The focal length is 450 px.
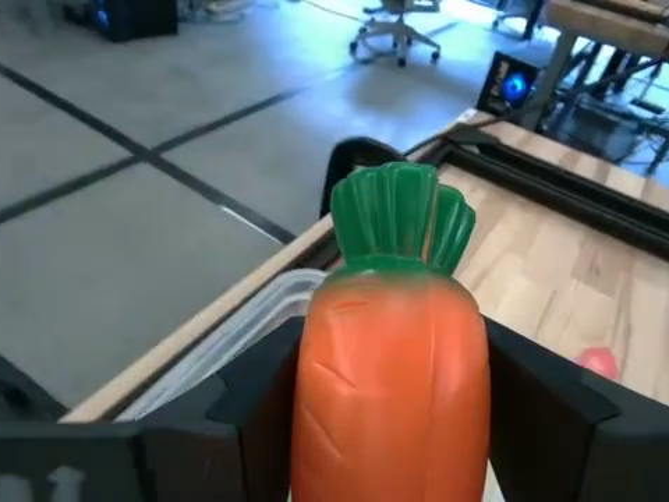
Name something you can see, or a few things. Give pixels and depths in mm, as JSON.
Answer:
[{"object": "orange carrot", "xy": [388, 366], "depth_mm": 77}]

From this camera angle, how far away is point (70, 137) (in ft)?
6.58

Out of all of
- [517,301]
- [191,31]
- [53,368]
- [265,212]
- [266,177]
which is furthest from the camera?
[191,31]

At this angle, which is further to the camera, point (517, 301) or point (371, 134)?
point (371, 134)

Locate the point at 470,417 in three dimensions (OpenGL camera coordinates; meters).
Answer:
(0.024, -0.029, -0.077)

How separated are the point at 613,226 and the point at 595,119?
8.181 feet

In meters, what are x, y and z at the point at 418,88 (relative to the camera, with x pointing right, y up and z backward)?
(0.576, 1.107, -3.082)

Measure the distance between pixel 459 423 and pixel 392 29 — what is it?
3723mm

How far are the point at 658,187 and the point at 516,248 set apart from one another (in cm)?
30.0

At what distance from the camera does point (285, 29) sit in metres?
3.57

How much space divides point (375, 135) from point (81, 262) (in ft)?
5.20

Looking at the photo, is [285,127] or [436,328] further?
[285,127]

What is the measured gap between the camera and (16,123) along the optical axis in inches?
79.86

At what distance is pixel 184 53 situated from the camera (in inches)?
114.80

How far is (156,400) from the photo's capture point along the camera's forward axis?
0.714ft

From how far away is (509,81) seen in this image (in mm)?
2312

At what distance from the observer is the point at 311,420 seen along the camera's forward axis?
77 millimetres

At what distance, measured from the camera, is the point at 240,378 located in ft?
0.24
